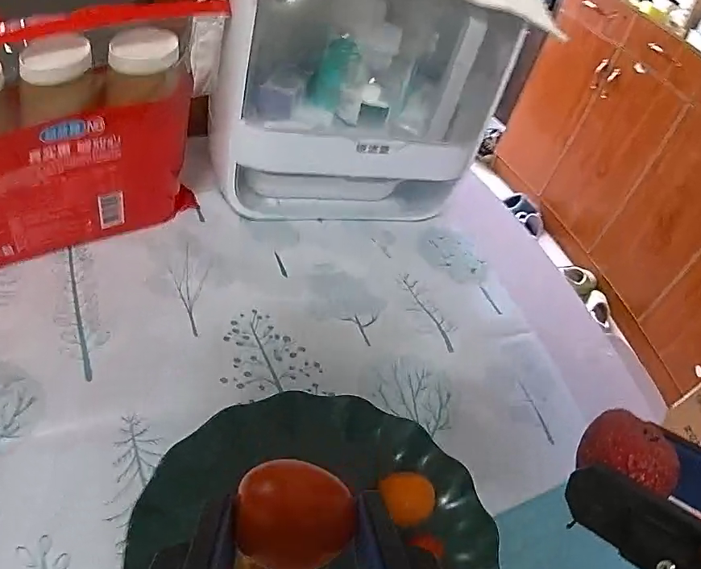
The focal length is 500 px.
**Question:** Less than 7 in from the camera: is that where the point at (134, 359) is? Reply YES or NO.
**Answer:** NO

**Question:** How far away does the dark green plate near (460, 521) sit from the point where this was shot? (Unit: inches)
**Answer:** 11.8 in

**Question:** How much depth separates the smooth red tomato near (296, 517) from the point at (553, 368)? (Unit: inches)
**Answer:** 14.1 in

